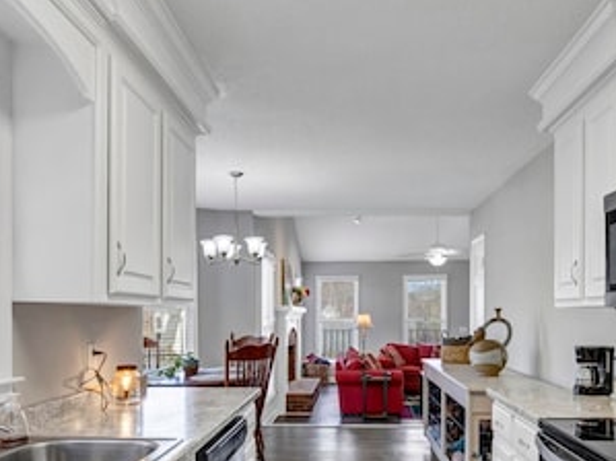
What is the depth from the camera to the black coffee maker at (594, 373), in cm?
304.5
